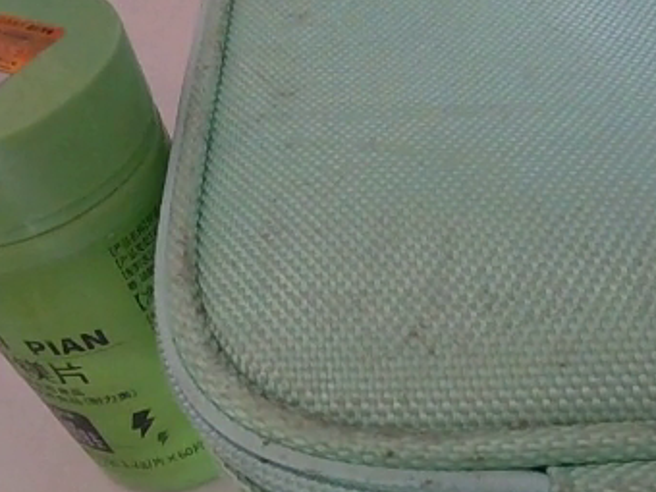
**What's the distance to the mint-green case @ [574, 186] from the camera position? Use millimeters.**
about 105 millimeters

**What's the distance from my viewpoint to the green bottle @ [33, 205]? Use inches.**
about 4.7 inches

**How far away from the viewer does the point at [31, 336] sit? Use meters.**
about 0.140 meters

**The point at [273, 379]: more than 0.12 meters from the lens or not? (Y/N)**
N

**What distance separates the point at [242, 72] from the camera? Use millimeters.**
about 140 millimeters

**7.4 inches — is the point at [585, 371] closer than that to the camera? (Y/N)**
Y

